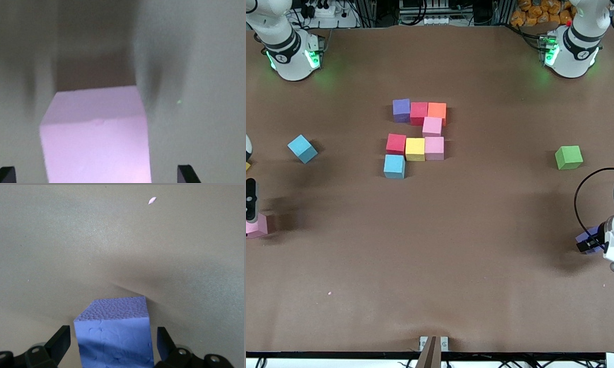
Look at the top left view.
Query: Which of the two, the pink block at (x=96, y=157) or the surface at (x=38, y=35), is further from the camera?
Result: surface at (x=38, y=35)
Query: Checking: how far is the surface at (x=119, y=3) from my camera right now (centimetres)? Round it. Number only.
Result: 19
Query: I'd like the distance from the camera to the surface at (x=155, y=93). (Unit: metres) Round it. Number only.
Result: 0.21
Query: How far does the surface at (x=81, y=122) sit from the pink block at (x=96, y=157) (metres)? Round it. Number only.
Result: 0.02
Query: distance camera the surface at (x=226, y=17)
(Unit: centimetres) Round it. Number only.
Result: 20
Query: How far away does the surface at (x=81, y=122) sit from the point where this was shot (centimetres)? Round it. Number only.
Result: 15
